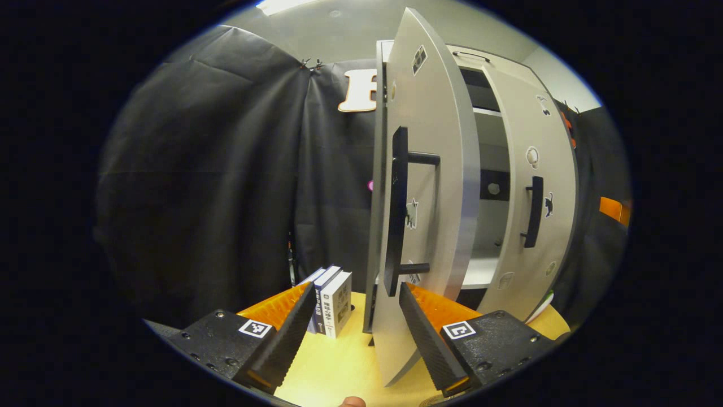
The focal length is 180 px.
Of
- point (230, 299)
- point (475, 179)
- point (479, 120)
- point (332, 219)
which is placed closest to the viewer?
point (475, 179)

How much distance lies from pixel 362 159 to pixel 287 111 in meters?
0.427

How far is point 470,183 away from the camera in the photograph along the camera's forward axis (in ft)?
0.308

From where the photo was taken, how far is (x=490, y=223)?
0.515 m

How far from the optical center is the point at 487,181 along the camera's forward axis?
20.19 inches

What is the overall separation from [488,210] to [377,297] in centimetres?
48.6

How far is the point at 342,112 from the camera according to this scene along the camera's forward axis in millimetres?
734

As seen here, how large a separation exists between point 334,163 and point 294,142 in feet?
0.699

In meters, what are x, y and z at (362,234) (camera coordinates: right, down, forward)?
(0.009, 0.146, 0.802)

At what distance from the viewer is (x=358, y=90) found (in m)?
0.673

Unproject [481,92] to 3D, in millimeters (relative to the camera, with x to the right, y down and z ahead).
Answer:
(385, -410, 367)

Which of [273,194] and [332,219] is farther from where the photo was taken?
[332,219]

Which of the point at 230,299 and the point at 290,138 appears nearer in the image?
the point at 230,299

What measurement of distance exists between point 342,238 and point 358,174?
331 mm

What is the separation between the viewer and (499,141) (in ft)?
1.386

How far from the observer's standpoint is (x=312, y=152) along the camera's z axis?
0.765m

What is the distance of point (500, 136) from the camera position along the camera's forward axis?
0.382 meters

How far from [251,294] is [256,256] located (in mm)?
165

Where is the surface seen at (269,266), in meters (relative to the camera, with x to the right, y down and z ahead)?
(-0.352, 0.263, 0.595)

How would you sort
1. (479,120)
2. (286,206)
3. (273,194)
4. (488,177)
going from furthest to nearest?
(286,206), (273,194), (488,177), (479,120)

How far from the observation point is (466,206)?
0.095 metres

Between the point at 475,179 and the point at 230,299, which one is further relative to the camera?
the point at 230,299

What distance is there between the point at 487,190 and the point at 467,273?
0.338 meters
